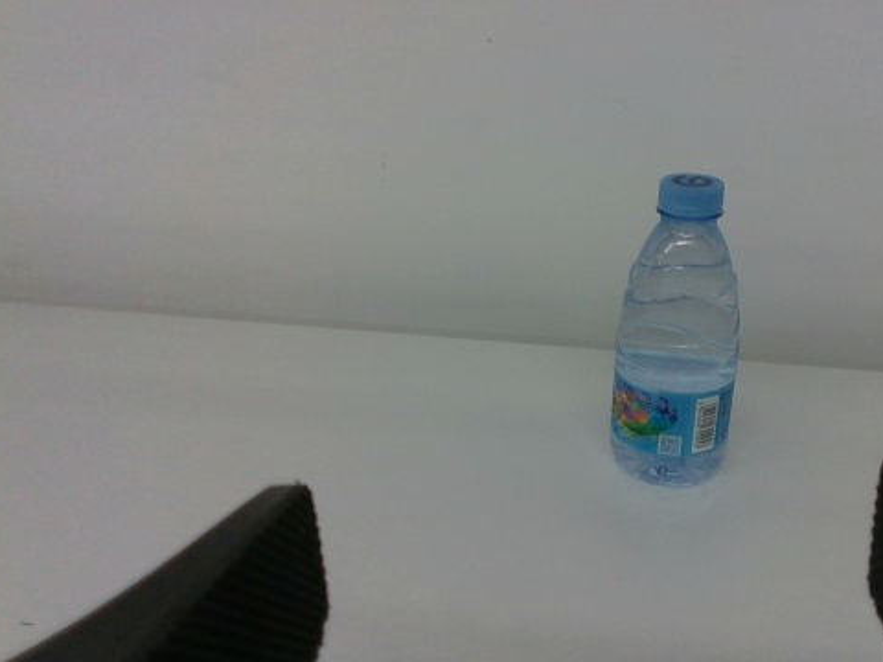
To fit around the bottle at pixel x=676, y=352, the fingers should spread 6.3 cm.
